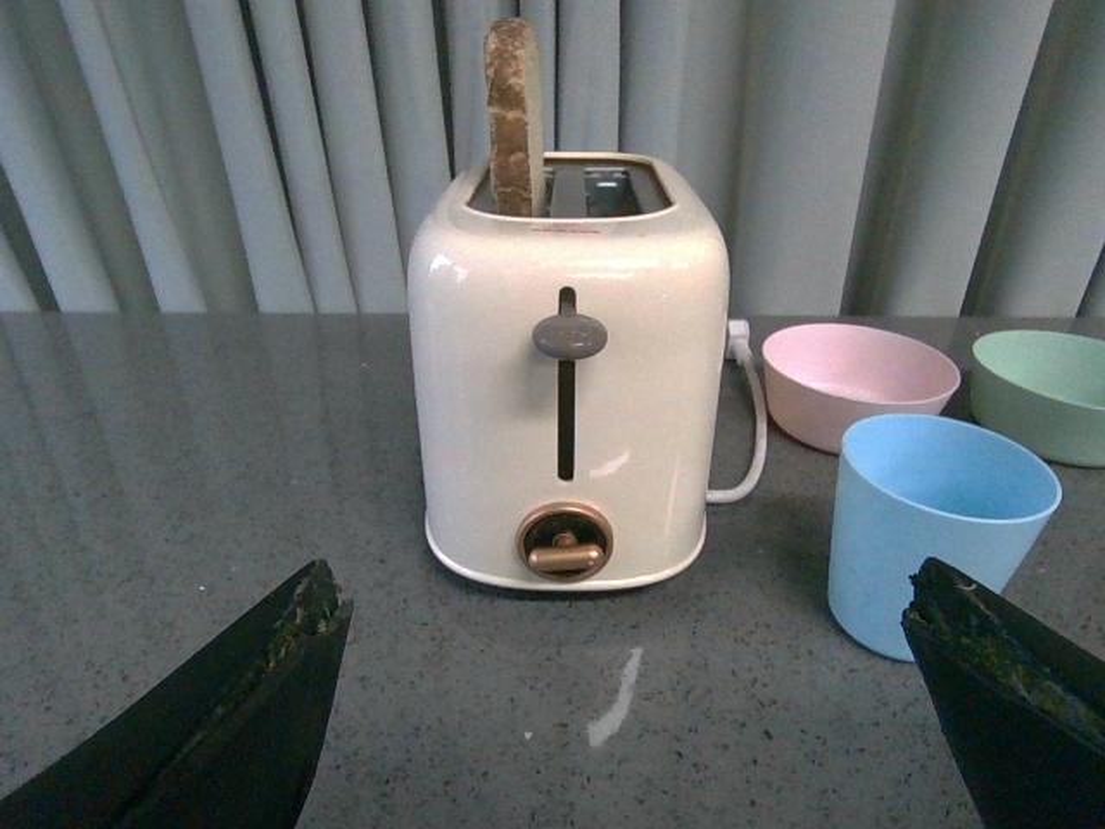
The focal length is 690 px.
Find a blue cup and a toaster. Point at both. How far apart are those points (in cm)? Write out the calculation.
Blue cup: at (941, 487), depth ~ 30.0 cm
Toaster: at (570, 327), depth ~ 22.2 cm
Gap across the image ~ 17.5 cm
Depth gap = 30.0 - 22.2 = 7.8 cm
Distance = sqrt(gap across the image**2 + depth gap**2) = sqrt(17.5**2 + 7.8**2) = 19.2 cm
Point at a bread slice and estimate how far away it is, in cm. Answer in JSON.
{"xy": [511, 59], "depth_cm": 28.2}
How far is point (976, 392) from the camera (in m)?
0.442
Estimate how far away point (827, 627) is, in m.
0.298
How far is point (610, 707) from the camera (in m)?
0.262
